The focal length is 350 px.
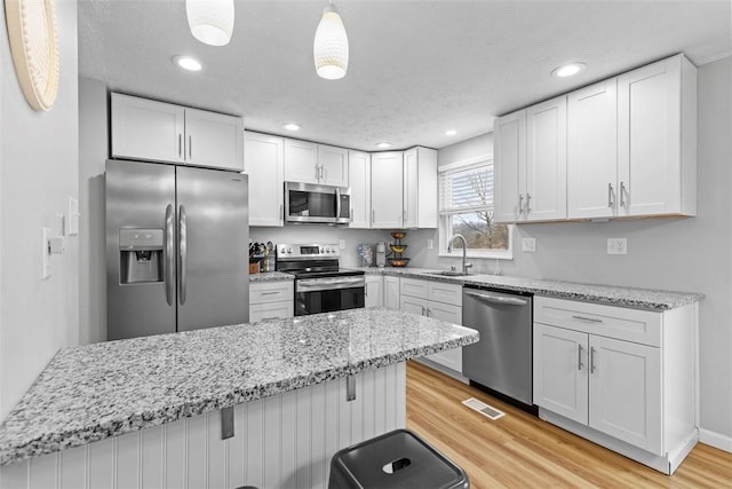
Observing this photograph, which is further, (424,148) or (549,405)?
(424,148)

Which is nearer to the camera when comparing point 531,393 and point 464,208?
point 531,393

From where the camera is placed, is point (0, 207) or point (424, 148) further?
point (424, 148)

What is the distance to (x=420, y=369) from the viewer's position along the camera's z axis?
351 centimetres

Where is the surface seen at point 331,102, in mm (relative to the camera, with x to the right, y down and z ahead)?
(-278, -1129, 2793)

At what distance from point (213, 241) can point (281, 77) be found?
131 centimetres

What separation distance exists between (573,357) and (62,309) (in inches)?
103

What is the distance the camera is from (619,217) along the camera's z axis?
2293 mm

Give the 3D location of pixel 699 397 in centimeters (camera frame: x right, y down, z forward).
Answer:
(208, 96, 219)

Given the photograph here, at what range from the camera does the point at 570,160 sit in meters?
2.55

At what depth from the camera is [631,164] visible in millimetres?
2227

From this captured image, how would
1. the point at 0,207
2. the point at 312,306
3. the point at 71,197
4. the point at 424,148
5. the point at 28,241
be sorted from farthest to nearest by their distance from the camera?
the point at 424,148, the point at 312,306, the point at 71,197, the point at 28,241, the point at 0,207

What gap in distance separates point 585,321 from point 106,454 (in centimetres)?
241

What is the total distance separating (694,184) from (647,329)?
1.00 meters

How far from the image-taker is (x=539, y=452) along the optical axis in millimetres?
2094

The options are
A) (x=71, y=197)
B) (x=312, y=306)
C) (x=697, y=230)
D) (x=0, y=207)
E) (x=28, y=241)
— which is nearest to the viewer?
(x=0, y=207)

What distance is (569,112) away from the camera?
255 centimetres

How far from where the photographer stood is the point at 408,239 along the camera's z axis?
15.2 feet

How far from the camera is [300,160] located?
12.2ft

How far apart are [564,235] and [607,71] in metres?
1.20

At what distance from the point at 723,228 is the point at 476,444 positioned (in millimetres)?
1977

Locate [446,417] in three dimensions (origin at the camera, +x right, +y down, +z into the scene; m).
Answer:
(0.58, 1.23, 2.51)

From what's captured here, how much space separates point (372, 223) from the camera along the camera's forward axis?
166 inches
